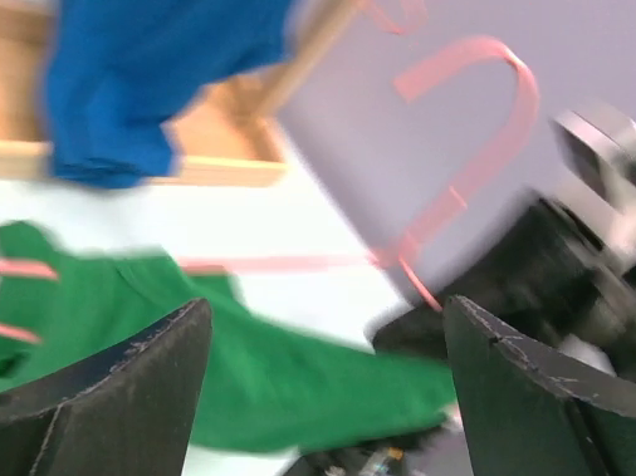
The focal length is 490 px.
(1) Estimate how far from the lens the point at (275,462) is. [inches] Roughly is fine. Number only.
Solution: 23
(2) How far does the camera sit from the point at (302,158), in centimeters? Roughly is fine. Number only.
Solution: 90
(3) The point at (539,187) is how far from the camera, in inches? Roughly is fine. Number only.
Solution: 29
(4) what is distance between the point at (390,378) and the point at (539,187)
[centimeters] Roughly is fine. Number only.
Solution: 55
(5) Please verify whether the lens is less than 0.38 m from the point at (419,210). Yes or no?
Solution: no
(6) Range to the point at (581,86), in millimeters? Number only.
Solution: 663
